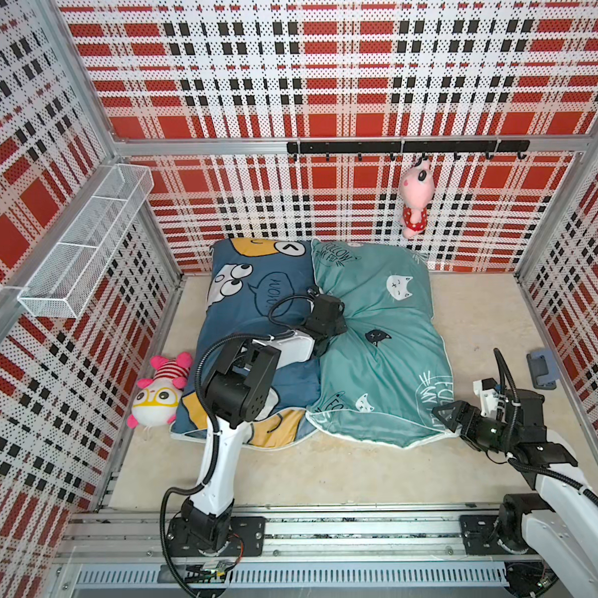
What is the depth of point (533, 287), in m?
1.22
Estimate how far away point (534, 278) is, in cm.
121.2
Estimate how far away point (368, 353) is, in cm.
92.3
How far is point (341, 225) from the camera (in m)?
1.15
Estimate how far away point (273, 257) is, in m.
1.10
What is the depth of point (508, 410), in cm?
68.9
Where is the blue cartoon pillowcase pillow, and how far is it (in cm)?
(256, 286), 99.7 cm
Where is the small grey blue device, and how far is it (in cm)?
(543, 371), 96.8 cm
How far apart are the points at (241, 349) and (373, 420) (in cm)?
43.3
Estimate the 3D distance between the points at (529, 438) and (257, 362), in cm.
50.3
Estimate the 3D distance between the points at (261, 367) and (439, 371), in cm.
50.0
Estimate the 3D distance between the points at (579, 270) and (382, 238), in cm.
56.4
